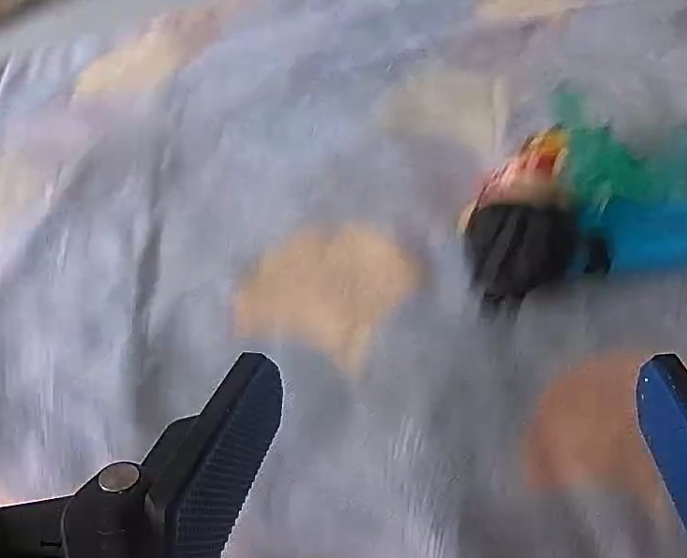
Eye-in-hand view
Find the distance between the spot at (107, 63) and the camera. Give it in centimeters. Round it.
24 centimeters
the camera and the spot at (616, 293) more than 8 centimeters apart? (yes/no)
yes
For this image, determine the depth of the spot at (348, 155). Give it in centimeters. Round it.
20 centimeters
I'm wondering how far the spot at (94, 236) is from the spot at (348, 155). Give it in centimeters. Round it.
9 centimeters
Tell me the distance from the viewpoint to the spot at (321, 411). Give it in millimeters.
153 millimeters
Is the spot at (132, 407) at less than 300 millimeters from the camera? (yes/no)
yes
